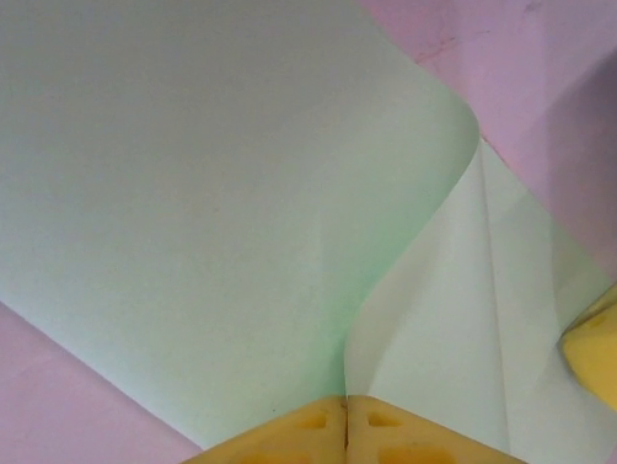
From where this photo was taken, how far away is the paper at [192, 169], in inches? That's 4 in.
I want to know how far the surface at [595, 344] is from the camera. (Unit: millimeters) Roughly 108 mm.
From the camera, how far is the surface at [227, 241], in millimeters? Somewhere near 105 mm.
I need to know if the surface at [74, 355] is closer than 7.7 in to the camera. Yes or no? yes
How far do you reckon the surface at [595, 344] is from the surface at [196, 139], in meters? Just about 0.10 m.
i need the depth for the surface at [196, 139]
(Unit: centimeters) Around 10 cm.
